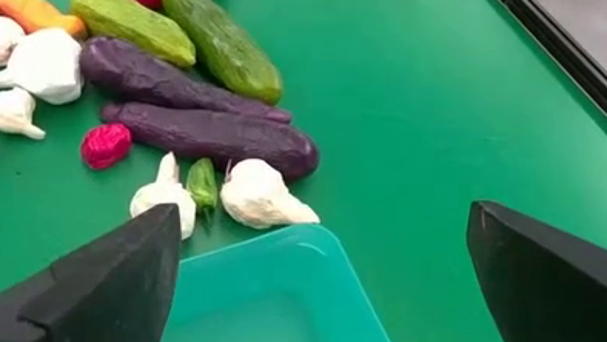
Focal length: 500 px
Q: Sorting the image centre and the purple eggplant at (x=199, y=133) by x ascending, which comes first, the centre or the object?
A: the object
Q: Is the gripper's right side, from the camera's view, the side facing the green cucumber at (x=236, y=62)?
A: no
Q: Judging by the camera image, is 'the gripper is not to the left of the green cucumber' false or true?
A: true
